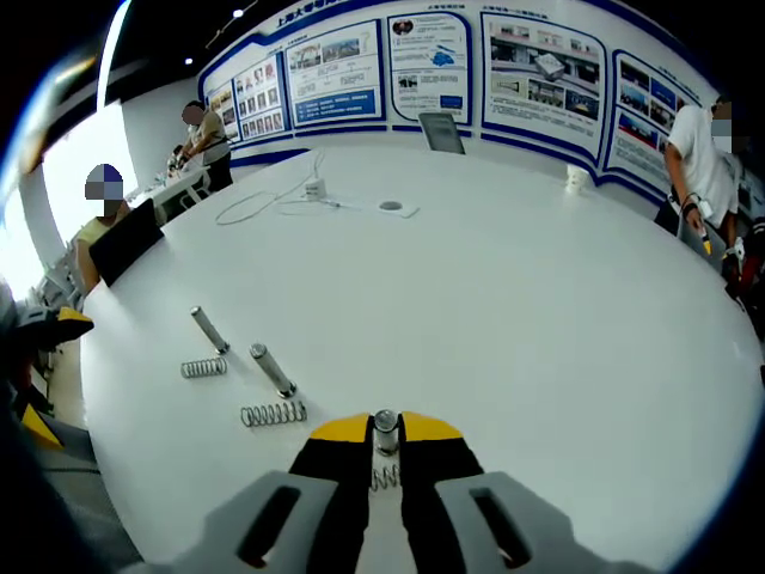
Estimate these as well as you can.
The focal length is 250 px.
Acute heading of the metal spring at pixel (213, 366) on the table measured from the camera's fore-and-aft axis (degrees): 79
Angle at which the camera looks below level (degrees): 41
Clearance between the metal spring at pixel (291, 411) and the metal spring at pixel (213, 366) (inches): 1.9
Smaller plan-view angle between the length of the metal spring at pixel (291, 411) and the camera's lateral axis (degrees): 14
